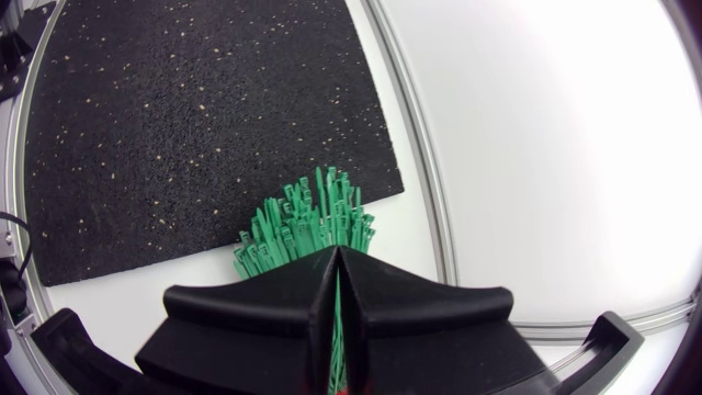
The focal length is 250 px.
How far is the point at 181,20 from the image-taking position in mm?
242

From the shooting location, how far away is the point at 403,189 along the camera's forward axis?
18.02 inches

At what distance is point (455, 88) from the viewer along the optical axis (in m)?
0.465

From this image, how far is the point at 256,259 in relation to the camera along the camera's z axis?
19.7 cm

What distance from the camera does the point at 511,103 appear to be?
37.8cm

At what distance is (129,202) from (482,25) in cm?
64.7

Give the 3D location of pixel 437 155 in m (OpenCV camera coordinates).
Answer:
(0.212, -0.066, 0.521)

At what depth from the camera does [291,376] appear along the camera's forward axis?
0.029 meters

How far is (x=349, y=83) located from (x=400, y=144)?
0.168 meters

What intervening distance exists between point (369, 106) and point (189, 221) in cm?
35.1

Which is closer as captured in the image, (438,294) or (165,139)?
(438,294)

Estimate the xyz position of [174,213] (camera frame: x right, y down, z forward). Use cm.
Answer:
(-17.7, 3.0, 22.4)

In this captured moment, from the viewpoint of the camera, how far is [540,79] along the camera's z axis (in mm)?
320

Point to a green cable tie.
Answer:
[338,342]

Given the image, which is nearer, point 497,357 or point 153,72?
point 497,357

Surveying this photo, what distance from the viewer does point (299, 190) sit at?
236mm

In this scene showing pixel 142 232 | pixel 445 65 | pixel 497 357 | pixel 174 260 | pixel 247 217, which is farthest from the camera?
pixel 445 65

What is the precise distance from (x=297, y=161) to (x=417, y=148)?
296 millimetres
